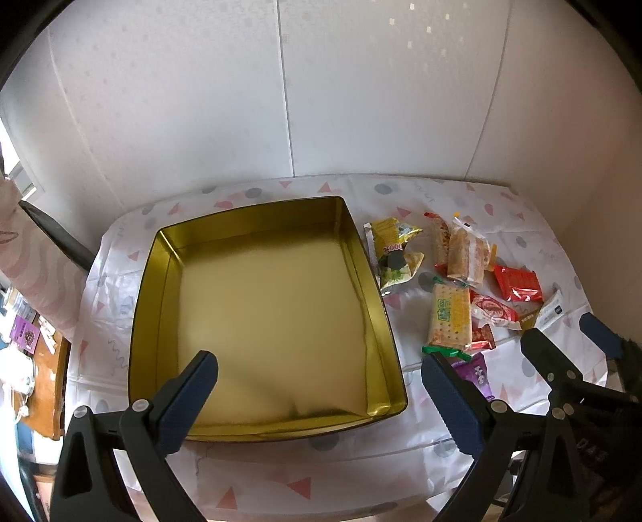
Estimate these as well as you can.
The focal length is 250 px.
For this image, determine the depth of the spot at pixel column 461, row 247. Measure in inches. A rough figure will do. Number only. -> 11
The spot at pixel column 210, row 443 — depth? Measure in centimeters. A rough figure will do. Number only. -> 20
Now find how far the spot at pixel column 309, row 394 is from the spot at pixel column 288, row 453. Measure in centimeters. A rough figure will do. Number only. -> 7
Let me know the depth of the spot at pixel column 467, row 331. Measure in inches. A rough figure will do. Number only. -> 9
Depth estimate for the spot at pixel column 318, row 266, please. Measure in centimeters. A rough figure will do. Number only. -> 32
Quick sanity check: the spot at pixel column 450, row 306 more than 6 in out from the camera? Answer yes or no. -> Yes.
